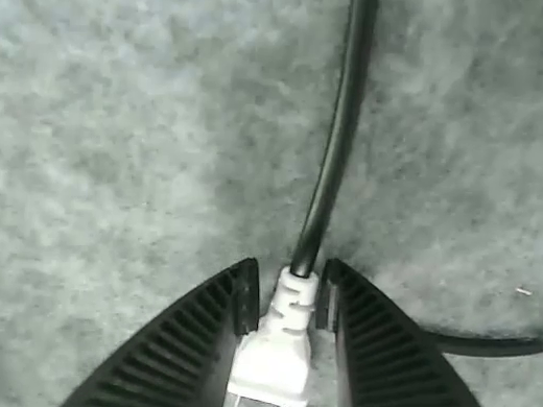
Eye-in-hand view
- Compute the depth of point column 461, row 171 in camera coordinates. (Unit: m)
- Approximately 0.118 metres.
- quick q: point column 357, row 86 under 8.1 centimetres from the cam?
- No.
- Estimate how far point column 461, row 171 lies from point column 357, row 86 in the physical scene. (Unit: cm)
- 3.5 centimetres
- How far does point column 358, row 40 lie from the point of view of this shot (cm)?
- The camera is 10.4 centimetres from point column 358, row 40.
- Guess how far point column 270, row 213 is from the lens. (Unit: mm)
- Roughly 129 millimetres from the viewpoint.
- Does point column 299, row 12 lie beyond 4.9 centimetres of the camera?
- Yes.
